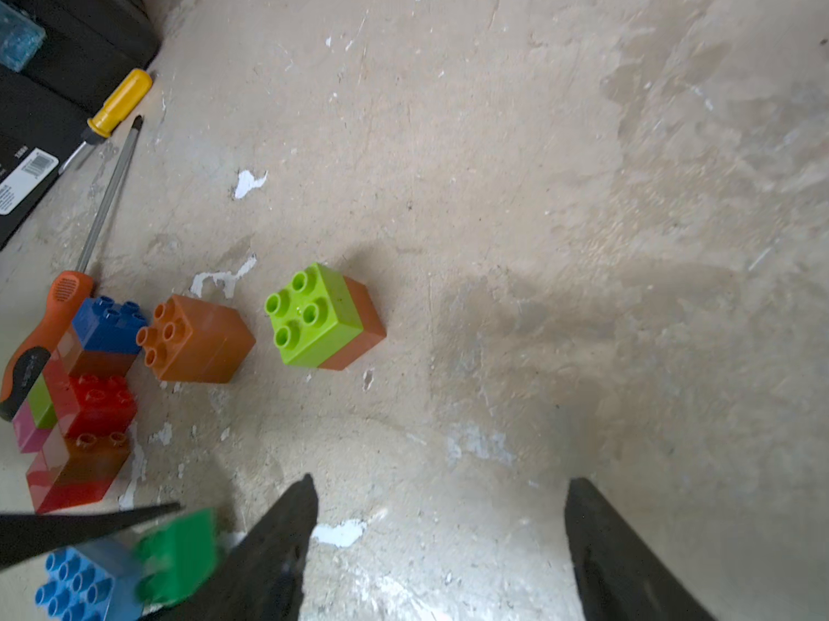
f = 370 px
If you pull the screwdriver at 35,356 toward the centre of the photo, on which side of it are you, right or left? Right.
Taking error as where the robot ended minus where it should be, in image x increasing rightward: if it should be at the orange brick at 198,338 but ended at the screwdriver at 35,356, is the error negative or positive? Negative.
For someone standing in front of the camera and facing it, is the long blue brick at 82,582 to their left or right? Right.
